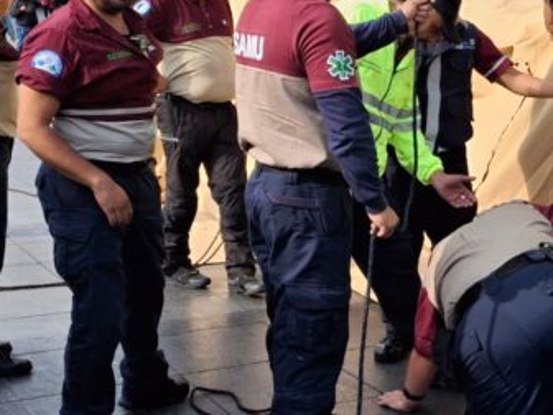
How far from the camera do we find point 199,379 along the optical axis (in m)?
5.39

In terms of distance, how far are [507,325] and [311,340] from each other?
0.65m

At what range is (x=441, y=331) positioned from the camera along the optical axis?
4638 mm

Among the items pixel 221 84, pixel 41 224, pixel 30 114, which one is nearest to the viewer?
pixel 30 114

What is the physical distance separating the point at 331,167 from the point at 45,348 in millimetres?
2569

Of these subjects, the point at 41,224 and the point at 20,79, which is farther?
the point at 41,224

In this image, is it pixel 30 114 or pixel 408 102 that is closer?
pixel 30 114

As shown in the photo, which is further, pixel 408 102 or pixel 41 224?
pixel 41 224

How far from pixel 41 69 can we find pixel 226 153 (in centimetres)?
290

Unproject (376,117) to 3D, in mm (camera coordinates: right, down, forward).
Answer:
(435, -392, 5197)

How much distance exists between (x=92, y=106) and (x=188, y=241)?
10.2 ft

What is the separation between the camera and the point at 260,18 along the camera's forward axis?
390 centimetres

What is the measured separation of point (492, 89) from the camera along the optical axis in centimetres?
574

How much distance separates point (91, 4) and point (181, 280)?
10.1 ft

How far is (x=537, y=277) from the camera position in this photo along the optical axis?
396 cm

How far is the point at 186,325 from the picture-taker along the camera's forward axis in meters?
6.27

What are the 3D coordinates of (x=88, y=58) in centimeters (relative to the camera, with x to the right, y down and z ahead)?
(-65, -52, 421)

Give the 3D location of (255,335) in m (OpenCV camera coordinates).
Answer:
(-0.10, 0.63, 6.02)

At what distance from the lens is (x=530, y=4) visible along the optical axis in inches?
225

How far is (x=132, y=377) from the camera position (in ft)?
16.2

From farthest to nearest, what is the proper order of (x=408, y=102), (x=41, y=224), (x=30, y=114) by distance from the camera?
(x=41, y=224) → (x=408, y=102) → (x=30, y=114)

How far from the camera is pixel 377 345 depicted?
575cm

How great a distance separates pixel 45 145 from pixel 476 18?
264 cm
